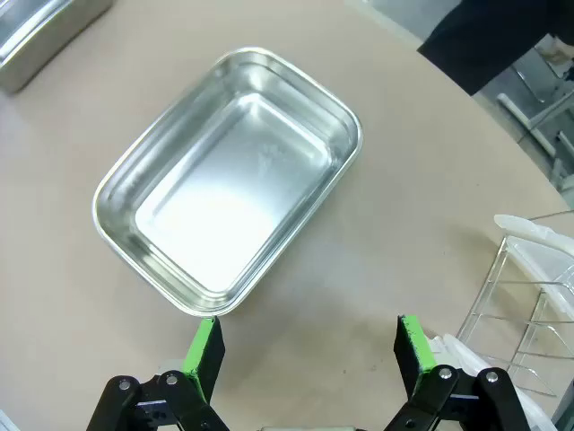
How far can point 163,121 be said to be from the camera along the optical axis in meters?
0.229

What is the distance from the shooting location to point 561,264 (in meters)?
0.256

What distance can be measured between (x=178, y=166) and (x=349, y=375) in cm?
22.5

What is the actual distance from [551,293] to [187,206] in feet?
1.234

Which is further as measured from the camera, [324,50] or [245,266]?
[324,50]

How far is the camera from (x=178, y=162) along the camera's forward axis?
0.861 ft

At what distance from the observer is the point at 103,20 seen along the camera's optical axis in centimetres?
28.3

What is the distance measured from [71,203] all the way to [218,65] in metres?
0.175

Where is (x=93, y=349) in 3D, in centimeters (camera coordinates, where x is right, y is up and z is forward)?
(-16.3, -10.7, 22.7)

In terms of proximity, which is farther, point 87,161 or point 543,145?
point 543,145

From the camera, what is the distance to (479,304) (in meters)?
0.267

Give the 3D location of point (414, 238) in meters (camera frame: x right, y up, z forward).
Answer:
(0.112, -0.013, 0.273)

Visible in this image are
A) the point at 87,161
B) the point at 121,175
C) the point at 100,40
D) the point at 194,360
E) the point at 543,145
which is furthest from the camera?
the point at 543,145

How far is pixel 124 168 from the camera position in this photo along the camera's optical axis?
221 millimetres

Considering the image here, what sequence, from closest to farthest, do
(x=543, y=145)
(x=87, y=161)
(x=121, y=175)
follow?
(x=121, y=175), (x=87, y=161), (x=543, y=145)

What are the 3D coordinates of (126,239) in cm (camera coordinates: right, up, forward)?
(-13.0, -1.3, 24.1)

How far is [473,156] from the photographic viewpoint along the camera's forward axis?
29.6 cm

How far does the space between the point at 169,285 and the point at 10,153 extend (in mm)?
231

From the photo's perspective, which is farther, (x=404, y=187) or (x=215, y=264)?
(x=404, y=187)

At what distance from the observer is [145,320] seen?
0.237 meters

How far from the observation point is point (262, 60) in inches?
9.24

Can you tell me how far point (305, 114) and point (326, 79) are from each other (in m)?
0.058

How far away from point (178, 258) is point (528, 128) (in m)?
1.797
